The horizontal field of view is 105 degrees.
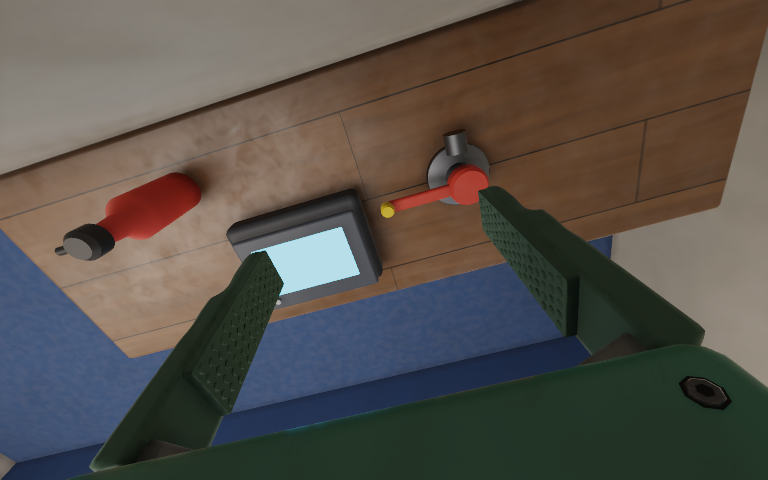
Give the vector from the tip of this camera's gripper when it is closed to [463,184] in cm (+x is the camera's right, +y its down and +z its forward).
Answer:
(11.5, -7.7, 26.6)

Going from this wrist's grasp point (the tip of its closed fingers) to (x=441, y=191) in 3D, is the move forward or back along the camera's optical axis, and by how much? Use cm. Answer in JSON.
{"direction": "forward", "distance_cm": 27.7}

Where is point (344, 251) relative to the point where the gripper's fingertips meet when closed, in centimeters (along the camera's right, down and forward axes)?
(-5.8, 1.8, 32.2)

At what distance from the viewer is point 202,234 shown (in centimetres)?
50.9

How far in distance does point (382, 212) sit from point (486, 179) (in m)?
0.151

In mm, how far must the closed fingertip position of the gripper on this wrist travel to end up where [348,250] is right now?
326

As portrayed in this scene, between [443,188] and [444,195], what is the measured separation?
11mm

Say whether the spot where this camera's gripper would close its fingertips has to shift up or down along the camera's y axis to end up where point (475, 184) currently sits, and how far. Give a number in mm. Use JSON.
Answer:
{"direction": "up", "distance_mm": 77}

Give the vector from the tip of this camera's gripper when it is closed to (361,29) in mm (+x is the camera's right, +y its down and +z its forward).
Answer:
(-13, -170, 93)

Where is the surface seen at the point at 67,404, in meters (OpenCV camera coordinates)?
(-1.921, 0.998, 1.801)

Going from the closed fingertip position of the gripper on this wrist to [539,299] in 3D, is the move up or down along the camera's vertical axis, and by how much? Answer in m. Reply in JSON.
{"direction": "down", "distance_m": 0.019}

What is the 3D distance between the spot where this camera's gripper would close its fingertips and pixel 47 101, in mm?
190

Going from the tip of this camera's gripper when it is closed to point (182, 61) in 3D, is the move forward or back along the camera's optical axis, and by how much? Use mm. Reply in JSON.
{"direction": "forward", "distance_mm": 19}

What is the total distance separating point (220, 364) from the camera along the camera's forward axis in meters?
0.096

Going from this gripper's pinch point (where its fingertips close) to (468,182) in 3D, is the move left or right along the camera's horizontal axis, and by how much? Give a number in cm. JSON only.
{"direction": "right", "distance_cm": 12.2}

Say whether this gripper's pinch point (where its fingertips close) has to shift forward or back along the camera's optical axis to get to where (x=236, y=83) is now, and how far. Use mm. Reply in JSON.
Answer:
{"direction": "forward", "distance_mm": 164}

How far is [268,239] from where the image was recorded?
456 mm

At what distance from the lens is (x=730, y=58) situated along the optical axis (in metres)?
0.419

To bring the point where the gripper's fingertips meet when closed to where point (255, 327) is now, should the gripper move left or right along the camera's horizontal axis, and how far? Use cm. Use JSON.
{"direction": "left", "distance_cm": 4.8}

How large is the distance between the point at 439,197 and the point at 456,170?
44 millimetres
